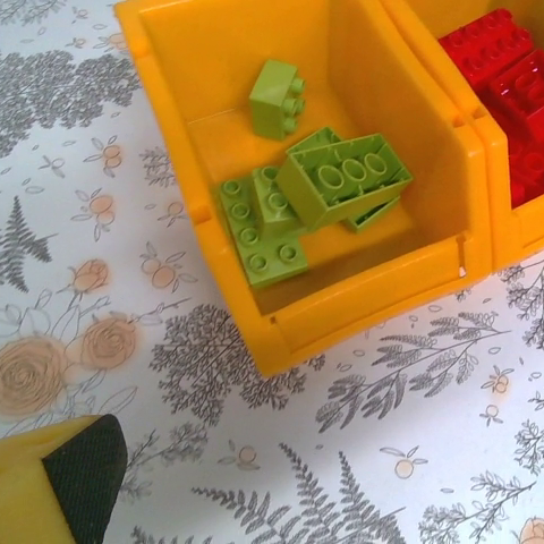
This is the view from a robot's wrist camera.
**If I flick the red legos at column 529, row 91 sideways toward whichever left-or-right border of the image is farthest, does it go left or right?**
Left.

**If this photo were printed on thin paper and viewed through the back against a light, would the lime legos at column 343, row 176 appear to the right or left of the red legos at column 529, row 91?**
Right.

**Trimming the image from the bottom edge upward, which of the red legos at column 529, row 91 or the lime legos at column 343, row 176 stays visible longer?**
The red legos.

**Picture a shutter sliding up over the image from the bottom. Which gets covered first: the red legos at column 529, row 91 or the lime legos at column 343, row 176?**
The lime legos.

